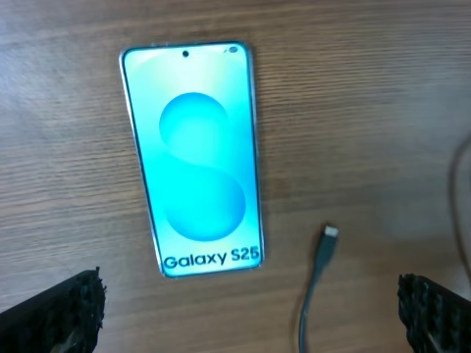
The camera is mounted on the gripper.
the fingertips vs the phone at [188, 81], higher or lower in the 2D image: lower
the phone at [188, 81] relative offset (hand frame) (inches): left by 1; up by 2; forward by 4
